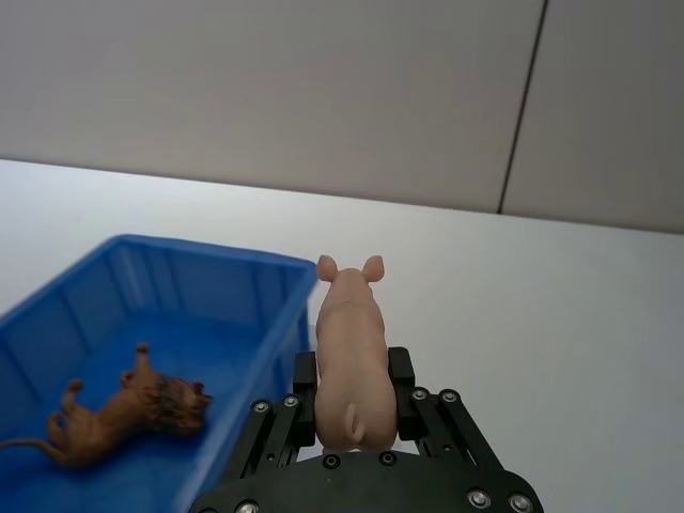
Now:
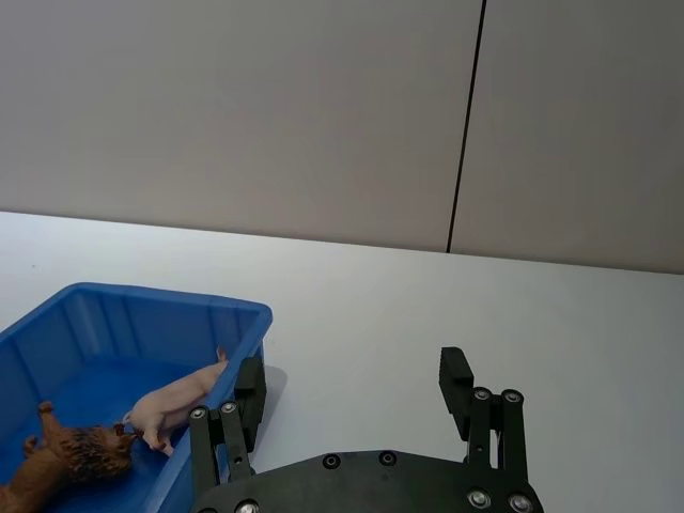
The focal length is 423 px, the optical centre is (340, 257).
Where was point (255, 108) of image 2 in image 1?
[299, 54]
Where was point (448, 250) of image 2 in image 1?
[499, 210]
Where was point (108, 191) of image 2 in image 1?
[147, 142]
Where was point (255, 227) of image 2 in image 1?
[295, 182]
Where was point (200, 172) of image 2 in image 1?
[239, 123]
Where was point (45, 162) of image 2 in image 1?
[85, 112]
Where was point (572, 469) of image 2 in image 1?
[635, 450]
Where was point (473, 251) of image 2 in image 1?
[526, 214]
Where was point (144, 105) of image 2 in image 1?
[183, 50]
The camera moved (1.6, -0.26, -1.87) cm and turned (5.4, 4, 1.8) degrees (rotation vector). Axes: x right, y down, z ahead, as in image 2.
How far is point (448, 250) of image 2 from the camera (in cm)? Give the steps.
Match in image 1: (499, 210)
Lens distortion: small
Without the rotation = (499, 210) rotated by (-5.4, -4, -1.8) degrees = (464, 246)
Disparity in x = 464 − 448 = 16 px
Pixels from centre = 464 − 340 = 124 px
Depth = (focal length × move right − pixels from centre × move ahead) ÷ disparity = (423 × 1.6 − 124 × (-1.87)) ÷ 16 = (676.8 − (-231.88)) ÷ 16 = 908.68 ÷ 16 = 56.8 cm
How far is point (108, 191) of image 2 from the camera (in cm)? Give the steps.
Match in image 1: (147, 142)
Lens distortion: small
Without the rotation = (147, 142) rotated by (-5.4, -4, -1.8) degrees = (112, 187)
Disparity in x = 112 − 108 = 4 px, too small to triangulate
Estimated depth ≈ 61.3 cm
